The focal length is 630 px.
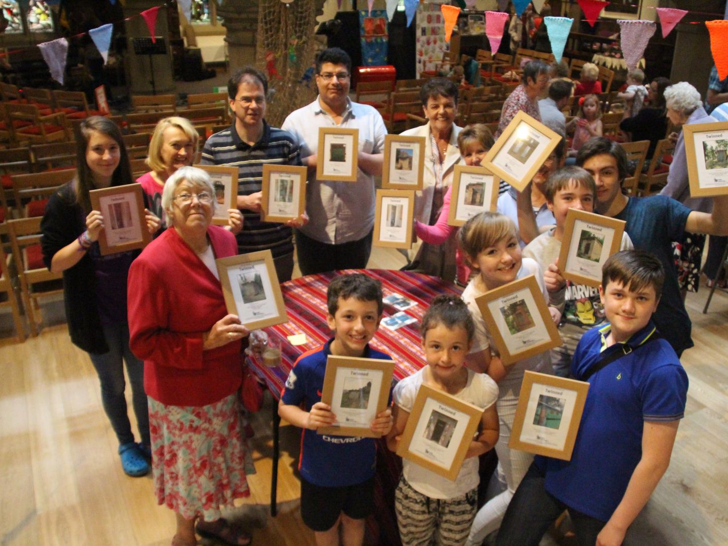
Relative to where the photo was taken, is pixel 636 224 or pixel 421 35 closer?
pixel 636 224

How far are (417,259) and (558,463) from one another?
171cm

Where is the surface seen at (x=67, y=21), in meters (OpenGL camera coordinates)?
(-5.83, 4.95, -12.47)

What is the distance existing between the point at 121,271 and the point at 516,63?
9.95 m

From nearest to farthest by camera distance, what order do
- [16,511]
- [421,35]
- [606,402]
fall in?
[606,402], [16,511], [421,35]

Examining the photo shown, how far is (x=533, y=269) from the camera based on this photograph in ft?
7.67

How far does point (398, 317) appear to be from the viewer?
2933mm

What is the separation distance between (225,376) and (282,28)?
175 inches

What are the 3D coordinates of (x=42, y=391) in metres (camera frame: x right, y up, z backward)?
(-1.97, -0.73, -3.88)

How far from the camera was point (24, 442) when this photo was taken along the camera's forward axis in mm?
3465

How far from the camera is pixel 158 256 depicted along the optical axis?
2.17m

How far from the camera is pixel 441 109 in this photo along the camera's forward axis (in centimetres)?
338

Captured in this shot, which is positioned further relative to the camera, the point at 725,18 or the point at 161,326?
the point at 725,18

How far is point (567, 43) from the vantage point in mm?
13001

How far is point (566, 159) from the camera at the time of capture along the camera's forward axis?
505cm

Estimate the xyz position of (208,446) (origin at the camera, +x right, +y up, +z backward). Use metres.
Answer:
(-0.60, -0.67, -2.45)

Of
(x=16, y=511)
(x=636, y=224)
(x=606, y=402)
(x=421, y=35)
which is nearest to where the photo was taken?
(x=606, y=402)

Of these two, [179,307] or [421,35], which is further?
[421,35]

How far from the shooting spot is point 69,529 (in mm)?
2884

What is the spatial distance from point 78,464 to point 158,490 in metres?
1.01

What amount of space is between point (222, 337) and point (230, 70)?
943 cm

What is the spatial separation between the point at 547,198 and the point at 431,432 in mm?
1135

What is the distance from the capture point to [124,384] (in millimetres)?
3083
